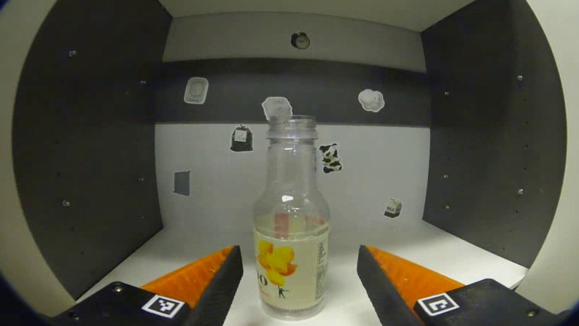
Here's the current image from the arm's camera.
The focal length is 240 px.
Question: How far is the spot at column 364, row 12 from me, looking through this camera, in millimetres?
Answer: 315 millimetres.

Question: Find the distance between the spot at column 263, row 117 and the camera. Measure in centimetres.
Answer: Depth: 34.9 centimetres.

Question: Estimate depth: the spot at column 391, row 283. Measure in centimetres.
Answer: Close to 9.7 centimetres.

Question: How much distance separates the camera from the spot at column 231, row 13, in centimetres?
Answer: It's about 32.1 centimetres away.

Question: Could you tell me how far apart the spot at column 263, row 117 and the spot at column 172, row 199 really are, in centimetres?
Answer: About 22.0 centimetres.

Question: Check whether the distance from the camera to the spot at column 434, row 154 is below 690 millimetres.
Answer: Yep

